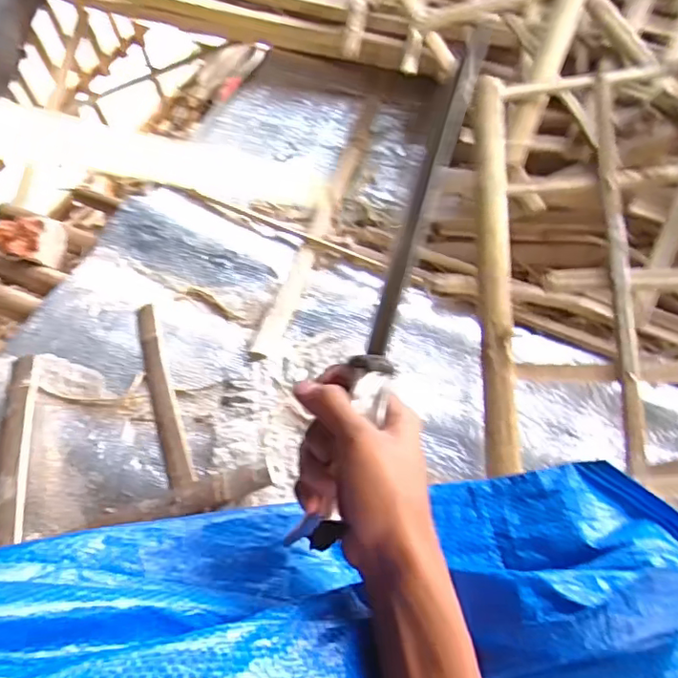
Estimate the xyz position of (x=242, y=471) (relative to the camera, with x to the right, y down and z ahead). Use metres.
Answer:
(-0.085, 0.116, 0.500)

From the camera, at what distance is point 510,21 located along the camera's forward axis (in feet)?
2.75

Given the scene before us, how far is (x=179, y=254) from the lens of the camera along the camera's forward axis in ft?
2.61

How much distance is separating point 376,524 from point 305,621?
6.8 centimetres

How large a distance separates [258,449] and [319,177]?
0.53 m

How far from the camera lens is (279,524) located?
15.54 inches

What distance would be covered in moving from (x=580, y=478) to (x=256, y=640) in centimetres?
25.3

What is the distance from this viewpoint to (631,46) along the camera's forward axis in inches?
30.15

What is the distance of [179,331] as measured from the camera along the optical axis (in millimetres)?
724

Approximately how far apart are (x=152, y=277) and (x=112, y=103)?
3.792 feet

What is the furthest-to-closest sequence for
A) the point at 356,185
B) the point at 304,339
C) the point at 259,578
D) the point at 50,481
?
1. the point at 356,185
2. the point at 304,339
3. the point at 50,481
4. the point at 259,578

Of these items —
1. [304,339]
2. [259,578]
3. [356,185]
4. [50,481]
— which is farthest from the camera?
[356,185]

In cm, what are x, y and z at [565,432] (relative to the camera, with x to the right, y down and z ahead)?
(24.7, 10.1, 62.3)

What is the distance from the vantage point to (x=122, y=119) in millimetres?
1727

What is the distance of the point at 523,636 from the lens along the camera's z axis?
0.33 metres

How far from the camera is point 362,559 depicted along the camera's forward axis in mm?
334

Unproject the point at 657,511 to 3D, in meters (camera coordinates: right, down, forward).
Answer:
(0.217, 0.118, 0.390)

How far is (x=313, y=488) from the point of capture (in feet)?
1.13

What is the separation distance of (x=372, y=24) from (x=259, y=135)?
25.7 centimetres

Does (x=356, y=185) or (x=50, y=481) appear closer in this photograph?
(x=50, y=481)

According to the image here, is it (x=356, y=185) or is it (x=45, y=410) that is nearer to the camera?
(x=45, y=410)

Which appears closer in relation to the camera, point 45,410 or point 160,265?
point 45,410

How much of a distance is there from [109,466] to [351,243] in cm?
42.0
